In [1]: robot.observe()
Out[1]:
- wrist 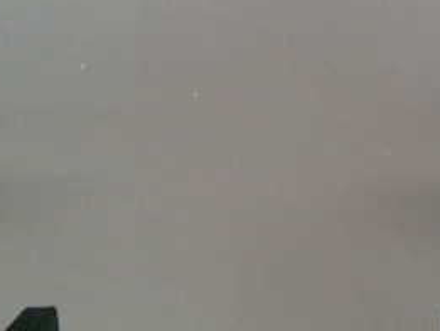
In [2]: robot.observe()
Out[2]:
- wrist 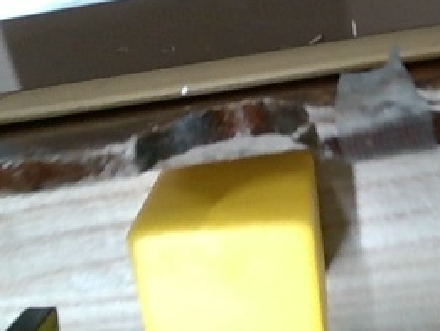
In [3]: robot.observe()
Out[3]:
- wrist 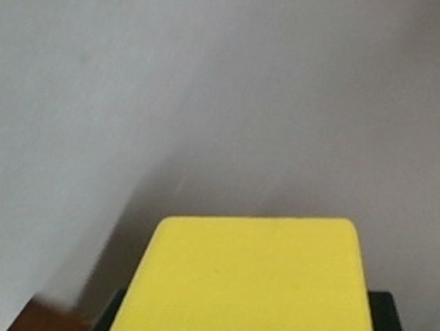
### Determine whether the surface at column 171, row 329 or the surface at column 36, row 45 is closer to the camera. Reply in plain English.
Of the surface at column 171, row 329 and the surface at column 36, row 45, the one in front from the camera's view is the surface at column 171, row 329.

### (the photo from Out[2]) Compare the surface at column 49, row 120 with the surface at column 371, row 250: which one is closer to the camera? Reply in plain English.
Of the surface at column 49, row 120 and the surface at column 371, row 250, nearest the camera position is the surface at column 49, row 120.

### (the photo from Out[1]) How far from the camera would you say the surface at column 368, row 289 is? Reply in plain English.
The surface at column 368, row 289 sits 61.2 cm from the camera.

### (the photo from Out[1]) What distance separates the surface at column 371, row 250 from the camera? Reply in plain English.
The camera depth at the surface at column 371, row 250 is 60.0 cm.

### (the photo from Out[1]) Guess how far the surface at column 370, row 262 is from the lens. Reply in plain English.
The surface at column 370, row 262 has a depth from the camera of 60.3 cm.

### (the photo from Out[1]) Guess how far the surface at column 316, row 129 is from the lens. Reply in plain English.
The surface at column 316, row 129 has a depth from the camera of 56.9 cm.

